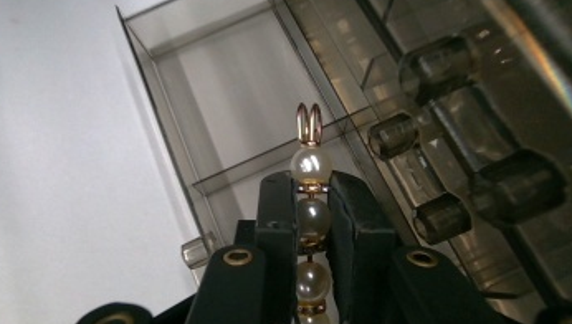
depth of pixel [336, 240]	0.08 m
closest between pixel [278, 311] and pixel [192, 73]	pixel [278, 311]
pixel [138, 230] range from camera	0.15 m
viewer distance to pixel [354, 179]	0.10 m
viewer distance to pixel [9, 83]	0.17 m
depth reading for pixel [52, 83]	0.17 m
